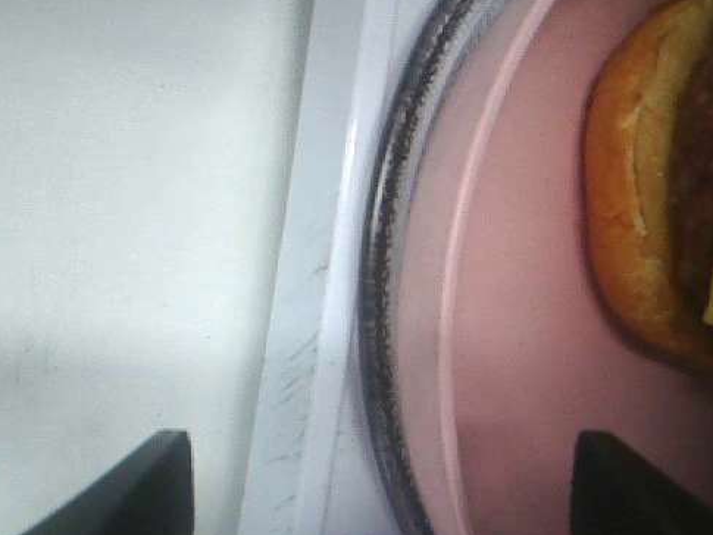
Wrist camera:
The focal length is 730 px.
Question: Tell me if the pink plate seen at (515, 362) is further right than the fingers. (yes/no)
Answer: yes

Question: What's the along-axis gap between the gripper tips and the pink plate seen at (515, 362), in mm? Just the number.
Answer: 67

